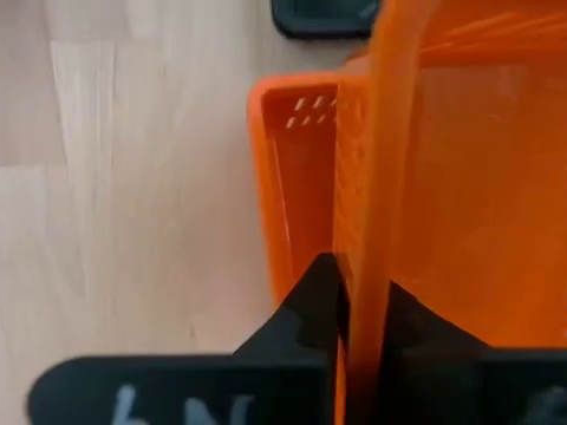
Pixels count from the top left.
Give an estimate of the distance between pixel (228, 171) and pixel (546, 322).
[A] 297 mm [B] 152 mm
-> [B]
Guess how far pixel (128, 339) is from the lens.
[A] 176 mm [B] 44 mm [C] 88 mm [D] 22 mm
-> [A]
What's the camera depth reading for pixel (143, 157)?
[A] 30 mm [B] 96 mm [C] 54 mm [D] 170 mm
-> [D]
